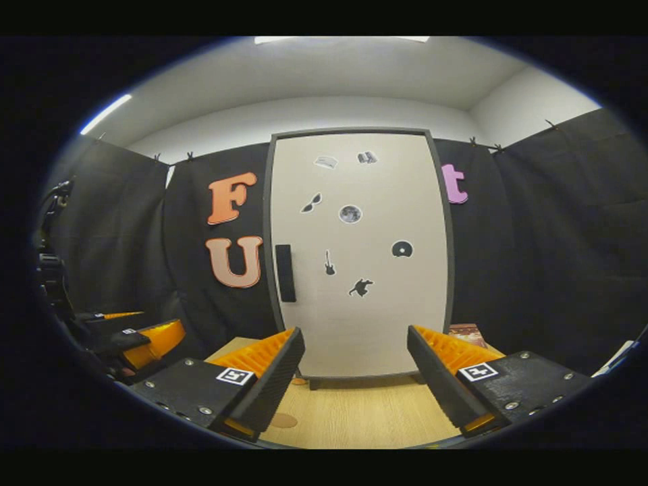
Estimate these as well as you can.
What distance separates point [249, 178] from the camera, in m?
Approx. 1.039 meters.

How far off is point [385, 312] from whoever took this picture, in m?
Approx. 0.434 meters.

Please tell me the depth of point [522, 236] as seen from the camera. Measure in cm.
Approx. 82.2 centimeters.

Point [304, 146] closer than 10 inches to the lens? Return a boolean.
False

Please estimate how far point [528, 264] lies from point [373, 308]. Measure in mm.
Approx. 1071 millimeters.

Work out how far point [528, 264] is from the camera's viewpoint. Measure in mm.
Approx. 781 millimeters.

